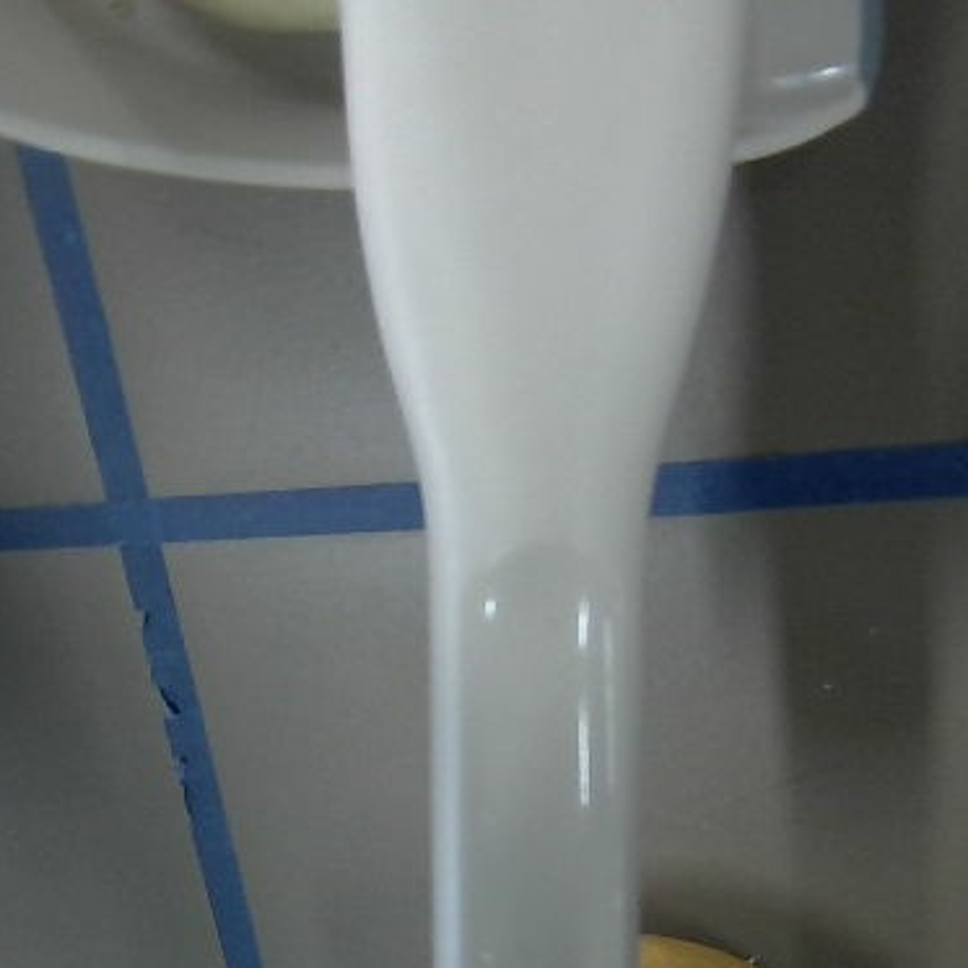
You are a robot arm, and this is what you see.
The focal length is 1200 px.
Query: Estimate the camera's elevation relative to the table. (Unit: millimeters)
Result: 212 mm
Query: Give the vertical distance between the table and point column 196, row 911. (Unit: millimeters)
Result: 0 mm
